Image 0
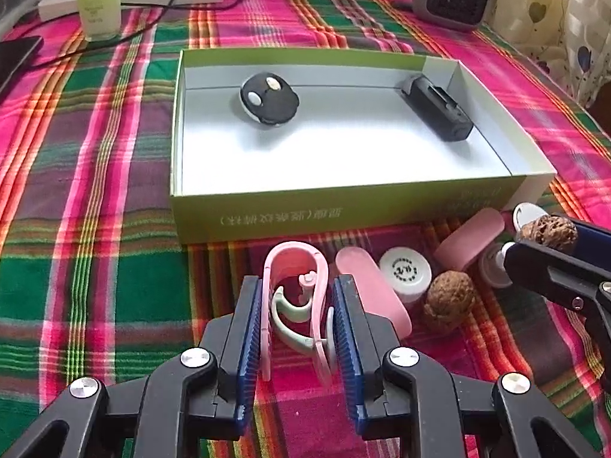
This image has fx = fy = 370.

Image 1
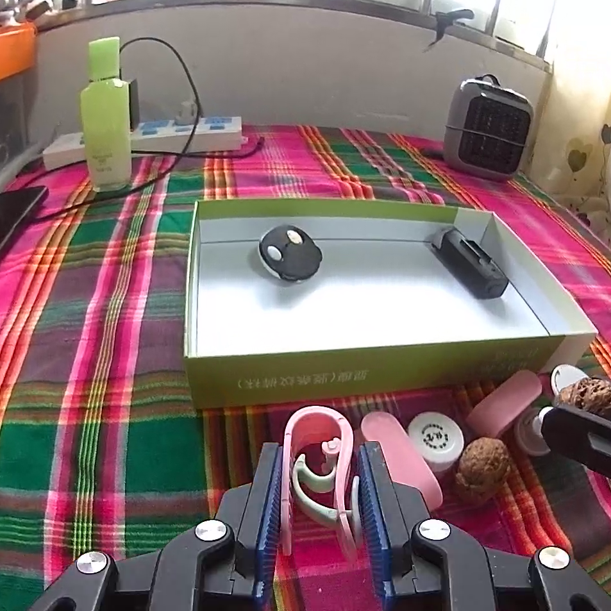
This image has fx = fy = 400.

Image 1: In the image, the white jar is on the right.
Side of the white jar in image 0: right.
